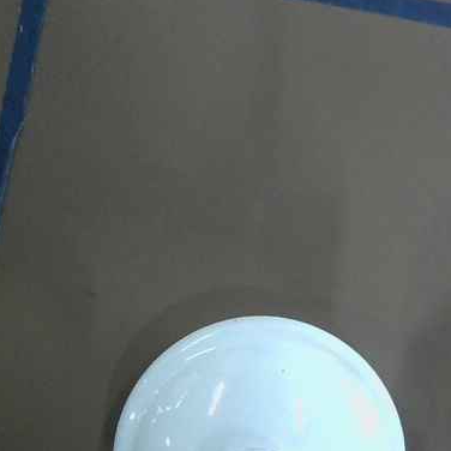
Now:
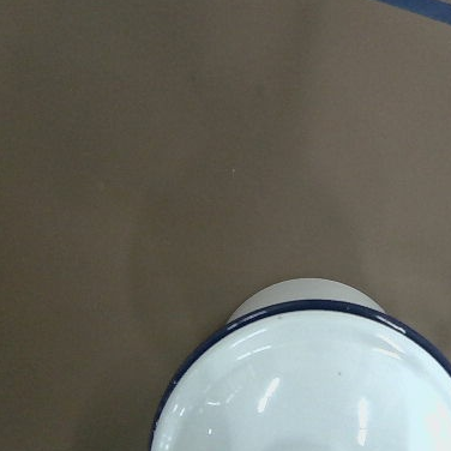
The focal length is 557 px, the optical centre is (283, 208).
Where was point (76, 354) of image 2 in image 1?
out of view
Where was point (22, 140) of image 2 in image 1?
[227, 299]
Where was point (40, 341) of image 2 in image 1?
out of view
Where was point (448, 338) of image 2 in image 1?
out of view
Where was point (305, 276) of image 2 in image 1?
out of view
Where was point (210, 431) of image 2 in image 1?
out of view
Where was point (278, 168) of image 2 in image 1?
out of view
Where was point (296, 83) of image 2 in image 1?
out of view
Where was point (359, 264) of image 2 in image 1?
out of view
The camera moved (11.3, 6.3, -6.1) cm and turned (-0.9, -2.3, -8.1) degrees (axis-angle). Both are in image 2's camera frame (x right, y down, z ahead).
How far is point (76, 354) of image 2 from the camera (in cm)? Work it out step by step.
Same point in image 1: out of view, so can't triangulate
Estimated depth ≈ 28.1 cm
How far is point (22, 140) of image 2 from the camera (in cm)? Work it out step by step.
Same point in image 1: (227, 299)
Lens distortion: small
Corrected for the turn = (227, 299) rotated by (0.9, 2.3, 8.1) degrees = (238, 283)
Disparity in x = 238 - 22 = 216 px
Pixels from centre = 238 - 283 = -45 px
Depth = (focal length × move right - pixels from centre × move ahead) / disparity = (557 × 11.3 - (-45) × (-6.1)) / 216 = (6294.1 - 274.5) / 216 = 6019.6 / 216 = 27.9 cm
